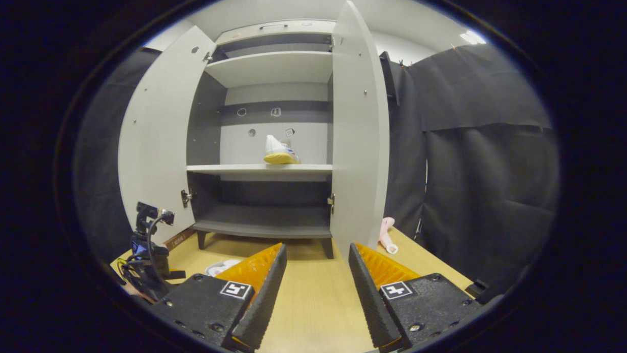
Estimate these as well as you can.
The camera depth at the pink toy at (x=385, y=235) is 20.6 inches.
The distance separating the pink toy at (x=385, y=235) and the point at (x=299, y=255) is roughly 12.5 inches.
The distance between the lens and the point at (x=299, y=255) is 18.6 inches.
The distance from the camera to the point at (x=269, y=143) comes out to 15.1 inches.
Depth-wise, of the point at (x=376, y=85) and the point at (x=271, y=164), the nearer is the point at (x=376, y=85).
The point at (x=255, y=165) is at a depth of 16.4 inches.
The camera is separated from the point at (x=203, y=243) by 17.2 inches.
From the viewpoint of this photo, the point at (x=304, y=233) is 16.5 inches away.
